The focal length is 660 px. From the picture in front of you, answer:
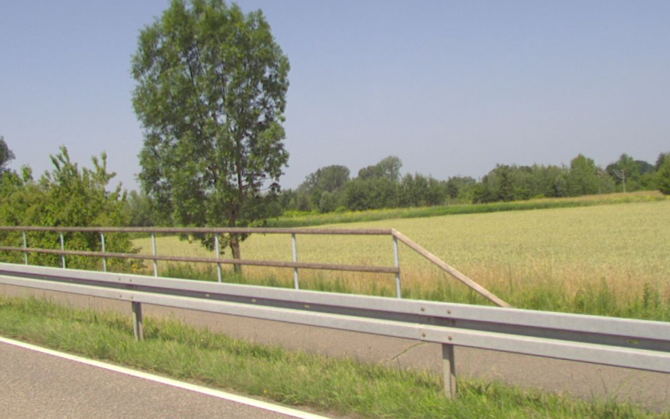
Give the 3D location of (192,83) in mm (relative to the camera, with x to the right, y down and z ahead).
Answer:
(-3044, -2599, 13854)

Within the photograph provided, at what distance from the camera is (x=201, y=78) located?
1345cm

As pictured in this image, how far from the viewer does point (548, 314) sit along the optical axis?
852 centimetres

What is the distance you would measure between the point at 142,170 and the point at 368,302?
7560mm

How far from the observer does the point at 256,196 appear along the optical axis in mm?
15707

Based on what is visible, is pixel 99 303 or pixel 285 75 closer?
pixel 99 303

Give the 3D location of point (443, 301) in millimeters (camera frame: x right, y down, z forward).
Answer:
(1572, 1329, 9958)

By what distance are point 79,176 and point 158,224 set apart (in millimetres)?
6261

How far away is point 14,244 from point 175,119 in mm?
7335

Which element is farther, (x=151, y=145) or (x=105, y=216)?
(x=105, y=216)

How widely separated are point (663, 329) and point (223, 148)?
863cm

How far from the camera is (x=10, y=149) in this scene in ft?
82.4

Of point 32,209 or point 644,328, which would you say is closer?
point 644,328

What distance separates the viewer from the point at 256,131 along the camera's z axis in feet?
47.2

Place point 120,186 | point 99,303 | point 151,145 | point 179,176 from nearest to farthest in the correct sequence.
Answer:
point 99,303
point 179,176
point 151,145
point 120,186

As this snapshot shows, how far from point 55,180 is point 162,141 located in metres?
6.91

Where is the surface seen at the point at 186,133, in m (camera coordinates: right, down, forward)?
(-3.10, -1.53, 13.56)

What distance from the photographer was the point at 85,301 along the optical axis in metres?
11.6

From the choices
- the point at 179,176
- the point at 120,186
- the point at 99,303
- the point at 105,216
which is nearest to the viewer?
the point at 99,303

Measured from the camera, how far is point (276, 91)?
15.3 metres

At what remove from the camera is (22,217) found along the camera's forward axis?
19.2m

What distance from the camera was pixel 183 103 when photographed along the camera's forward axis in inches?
578

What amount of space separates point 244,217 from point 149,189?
101 inches
